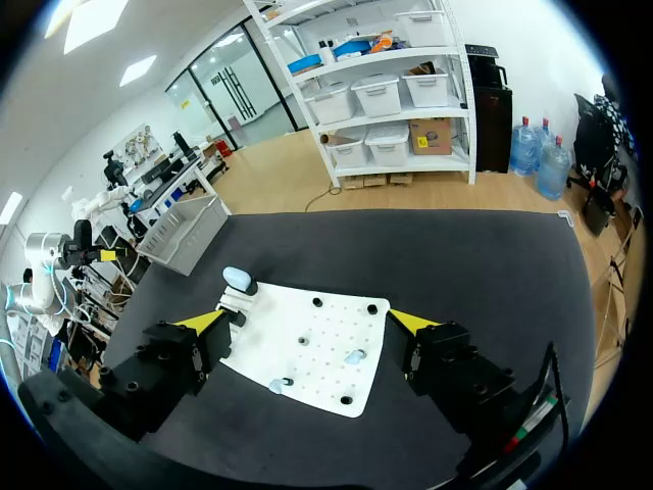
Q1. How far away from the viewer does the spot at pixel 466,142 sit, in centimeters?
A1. 136

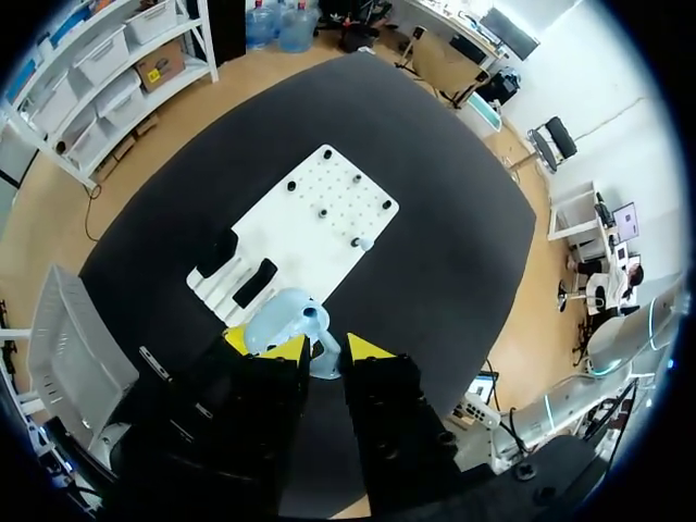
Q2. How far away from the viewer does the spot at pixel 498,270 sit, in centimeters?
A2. 39

